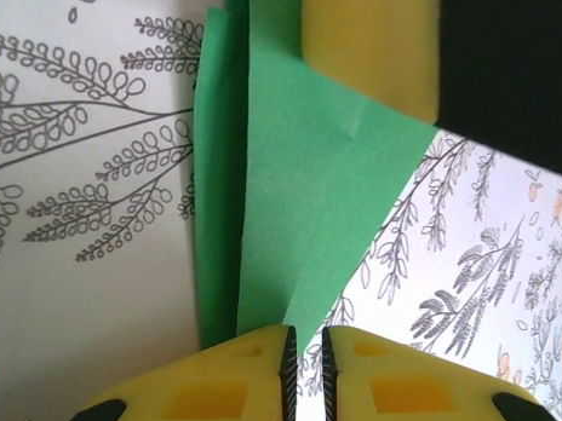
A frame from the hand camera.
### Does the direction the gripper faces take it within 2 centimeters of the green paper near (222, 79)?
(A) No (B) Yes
(A) No

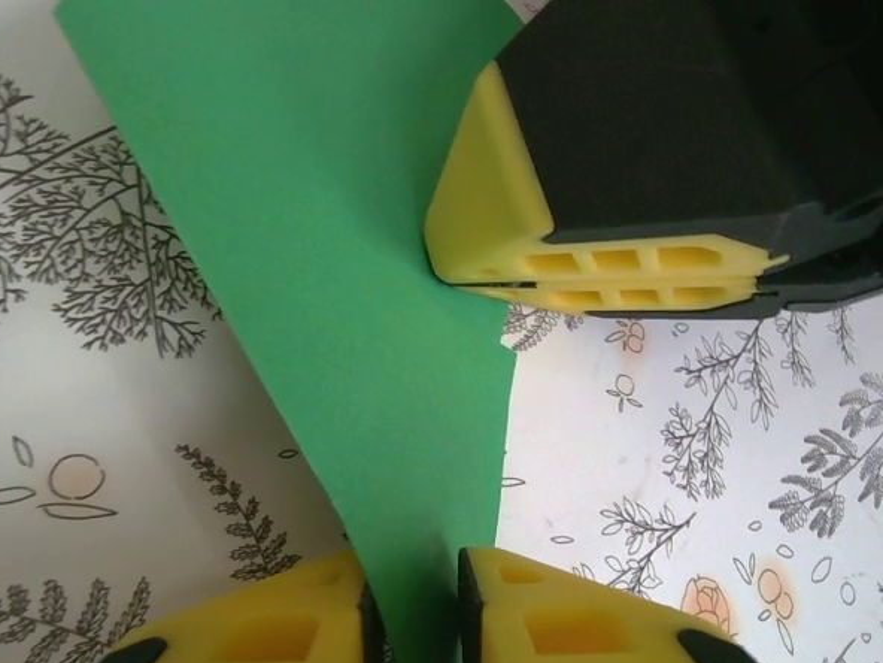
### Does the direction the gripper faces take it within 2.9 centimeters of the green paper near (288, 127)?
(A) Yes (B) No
(B) No

